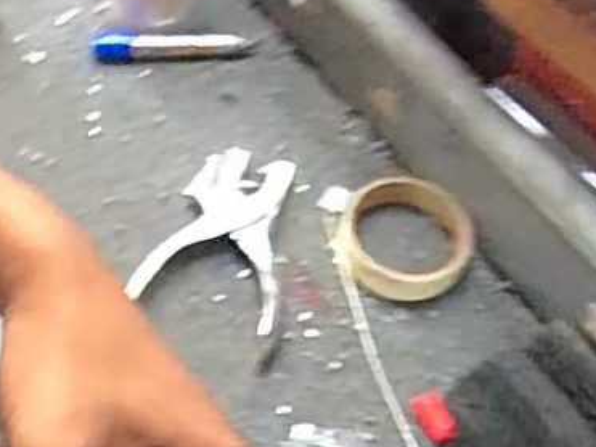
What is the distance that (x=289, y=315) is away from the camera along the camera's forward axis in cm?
60.5

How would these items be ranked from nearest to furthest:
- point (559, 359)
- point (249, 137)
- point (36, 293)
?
point (36, 293)
point (559, 359)
point (249, 137)

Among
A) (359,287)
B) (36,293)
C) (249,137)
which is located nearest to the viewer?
(36,293)

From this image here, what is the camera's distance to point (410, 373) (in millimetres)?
587

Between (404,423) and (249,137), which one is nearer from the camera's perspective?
(404,423)

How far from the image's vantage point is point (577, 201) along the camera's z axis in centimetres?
58.5

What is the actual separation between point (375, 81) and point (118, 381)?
42.0 centimetres

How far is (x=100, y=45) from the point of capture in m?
0.73

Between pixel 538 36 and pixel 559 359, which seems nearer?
pixel 559 359

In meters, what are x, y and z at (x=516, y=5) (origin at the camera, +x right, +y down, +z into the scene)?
(0.154, -0.155, 0.688)

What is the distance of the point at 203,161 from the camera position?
680 mm

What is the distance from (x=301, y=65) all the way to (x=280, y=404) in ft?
0.93

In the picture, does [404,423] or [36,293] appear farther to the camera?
[404,423]

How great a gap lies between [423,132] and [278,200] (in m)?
0.11

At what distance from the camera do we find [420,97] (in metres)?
0.64

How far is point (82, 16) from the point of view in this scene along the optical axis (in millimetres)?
745

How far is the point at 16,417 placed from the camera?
0.30 meters

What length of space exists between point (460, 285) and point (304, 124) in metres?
0.17

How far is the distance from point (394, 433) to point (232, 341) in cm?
11.4

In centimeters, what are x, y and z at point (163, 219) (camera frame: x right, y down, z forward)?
(-9.3, -0.3, 64.7)

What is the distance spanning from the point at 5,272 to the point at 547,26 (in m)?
0.46

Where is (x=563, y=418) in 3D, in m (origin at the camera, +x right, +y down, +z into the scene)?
(0.150, 0.111, 0.552)

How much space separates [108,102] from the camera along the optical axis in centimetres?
71.1
